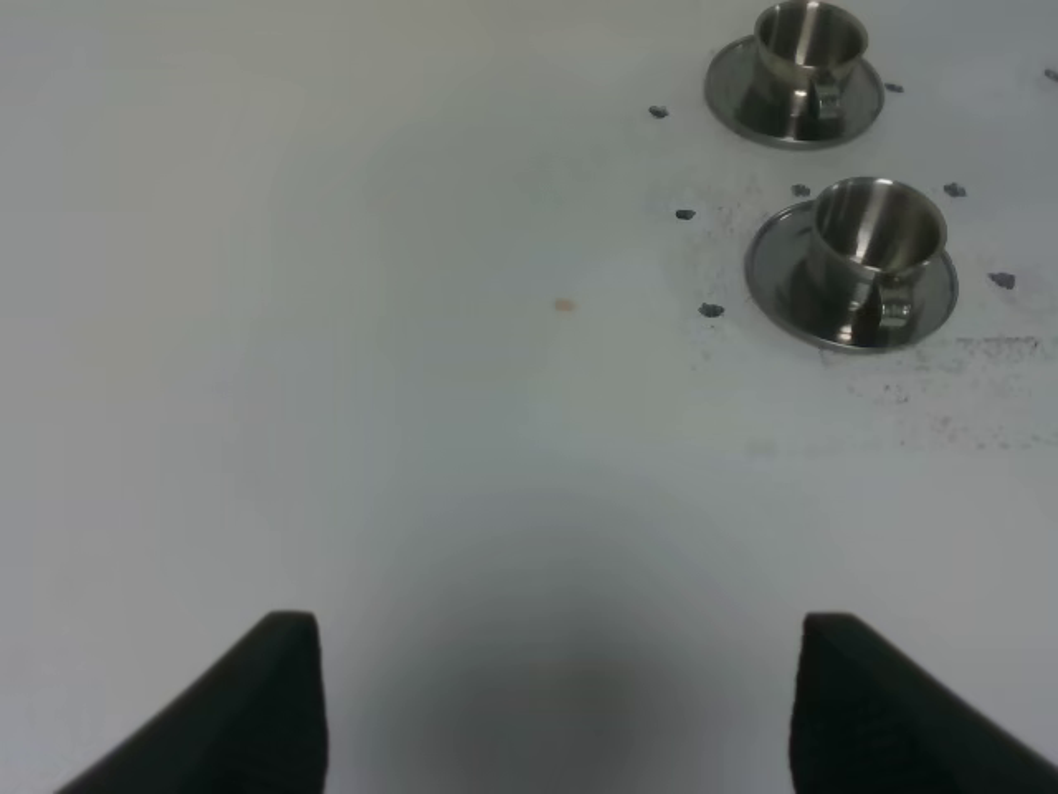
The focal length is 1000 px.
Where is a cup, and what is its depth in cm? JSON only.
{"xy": [876, 232], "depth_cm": 46.1}
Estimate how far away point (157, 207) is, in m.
0.501
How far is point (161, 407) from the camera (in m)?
0.434
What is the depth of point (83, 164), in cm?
51.8
